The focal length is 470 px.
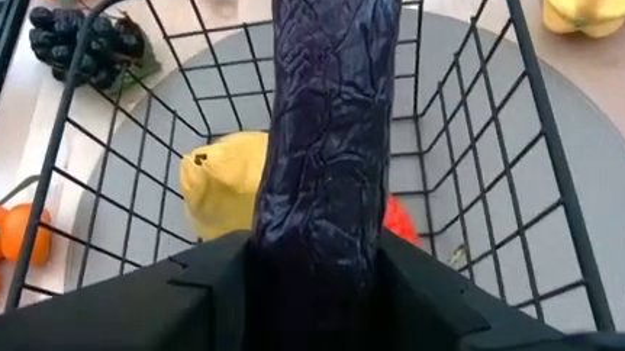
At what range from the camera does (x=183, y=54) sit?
0.392 meters

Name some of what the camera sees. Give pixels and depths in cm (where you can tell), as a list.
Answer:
- eggplant (325,102): 8.6 cm
- basket (476,47)

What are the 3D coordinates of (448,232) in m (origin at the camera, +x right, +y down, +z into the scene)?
(0.082, 0.035, 0.294)

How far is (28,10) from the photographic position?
0.455 meters

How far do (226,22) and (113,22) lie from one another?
0.325 ft

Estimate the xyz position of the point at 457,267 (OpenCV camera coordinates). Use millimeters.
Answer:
(84, 54, 284)

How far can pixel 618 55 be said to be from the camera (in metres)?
0.333

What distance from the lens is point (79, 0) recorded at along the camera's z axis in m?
0.441

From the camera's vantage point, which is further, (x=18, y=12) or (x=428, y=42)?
(x=18, y=12)

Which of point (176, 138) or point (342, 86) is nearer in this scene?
point (342, 86)

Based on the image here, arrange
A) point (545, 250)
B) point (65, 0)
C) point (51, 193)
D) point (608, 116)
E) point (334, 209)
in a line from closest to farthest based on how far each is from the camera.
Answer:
point (334, 209) → point (545, 250) → point (608, 116) → point (51, 193) → point (65, 0)

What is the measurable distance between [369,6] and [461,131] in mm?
250

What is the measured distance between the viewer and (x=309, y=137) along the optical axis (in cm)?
8.6

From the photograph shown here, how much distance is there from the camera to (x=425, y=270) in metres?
0.083

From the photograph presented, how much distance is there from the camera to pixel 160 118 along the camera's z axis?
14.23 inches

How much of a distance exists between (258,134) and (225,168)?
0.033 metres

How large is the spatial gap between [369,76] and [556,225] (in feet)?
0.803

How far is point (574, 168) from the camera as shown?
30.1cm
